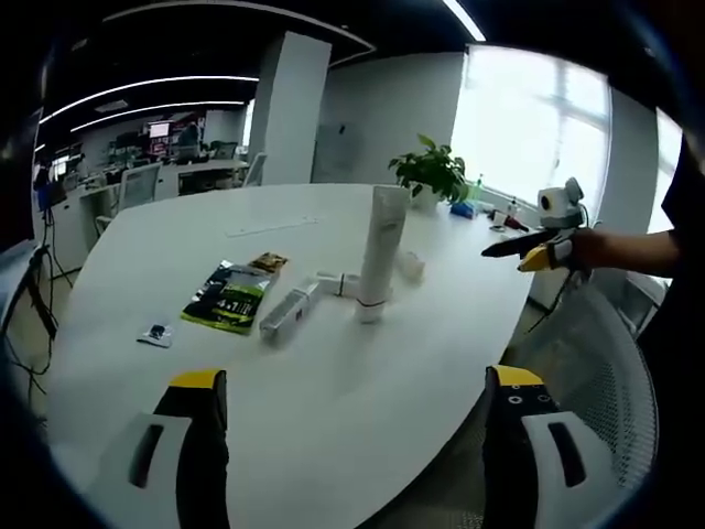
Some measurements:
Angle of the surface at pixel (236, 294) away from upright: 88 deg
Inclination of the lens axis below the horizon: 28 deg
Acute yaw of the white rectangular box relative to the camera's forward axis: 18 deg
